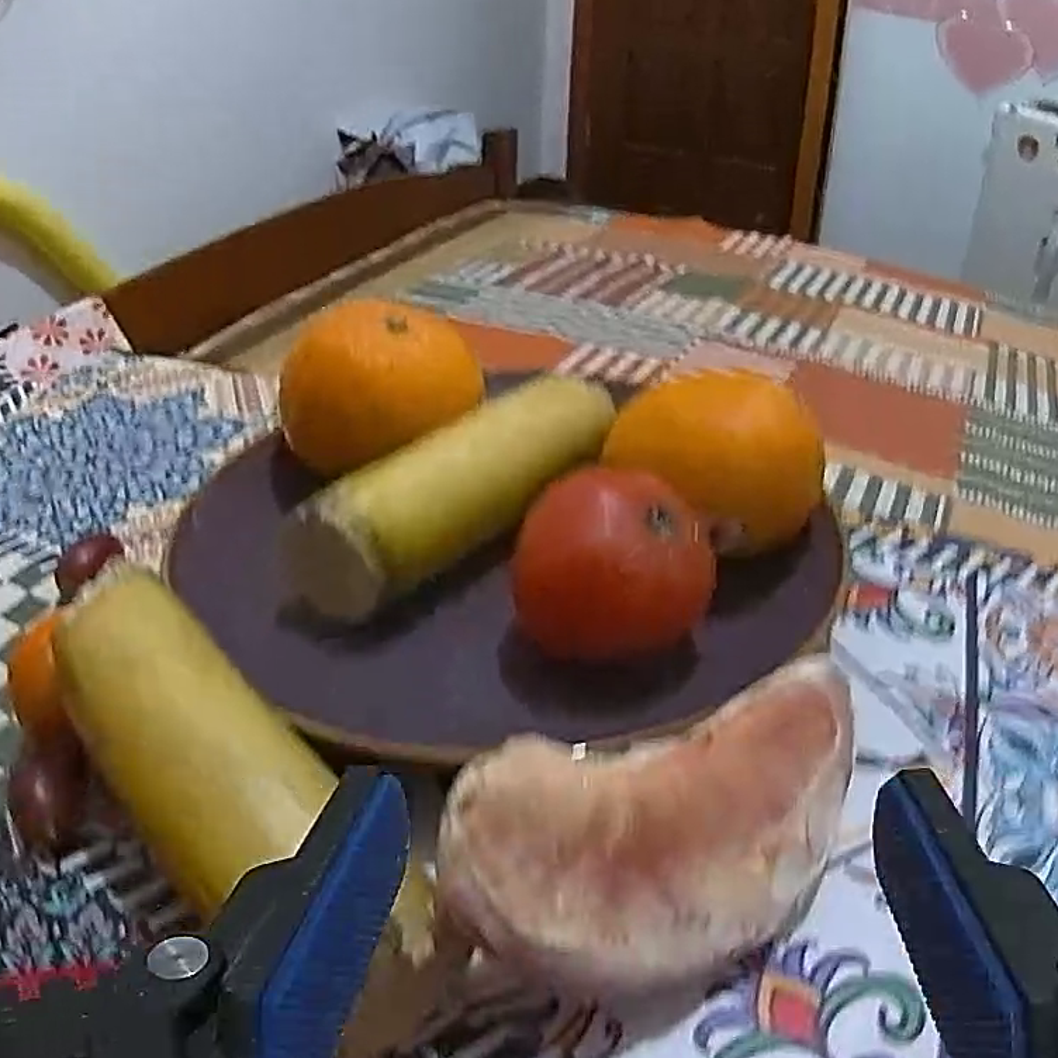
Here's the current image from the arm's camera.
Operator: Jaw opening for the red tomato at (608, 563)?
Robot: about 1.8 in
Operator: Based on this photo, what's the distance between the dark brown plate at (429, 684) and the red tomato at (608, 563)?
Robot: about 2.2 in
